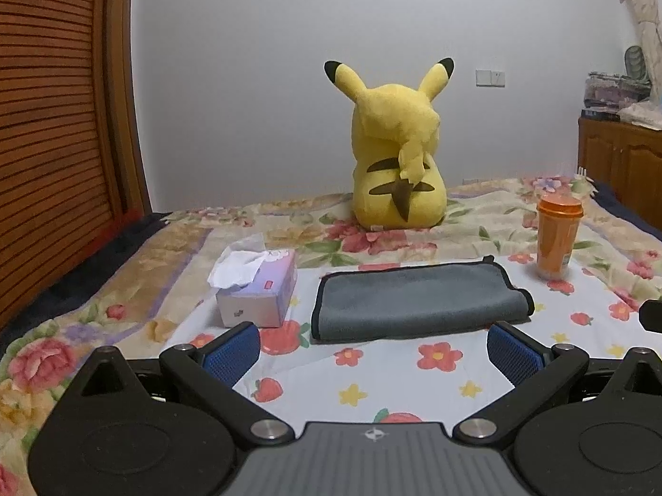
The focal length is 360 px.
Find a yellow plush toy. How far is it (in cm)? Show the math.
Location: (397, 152)
Opposite edges: (389, 84), (393, 229)
Span in the image = sqrt((393 - 389)^2 + (229 - 84)^2) = 145 px
Actual span ≈ 35.2 cm
Depth = focal length * actual span / span in the image = 360 * 35.2 / 145 = 87.4 cm
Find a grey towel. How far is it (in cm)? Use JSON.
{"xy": [416, 302], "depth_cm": 49.3}
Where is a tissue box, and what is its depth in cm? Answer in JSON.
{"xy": [257, 290], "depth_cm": 45.5}
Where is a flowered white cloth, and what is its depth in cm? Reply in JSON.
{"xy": [444, 370], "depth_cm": 37.8}
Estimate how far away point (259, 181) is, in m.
1.801
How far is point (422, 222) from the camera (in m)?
0.839
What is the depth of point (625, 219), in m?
0.853
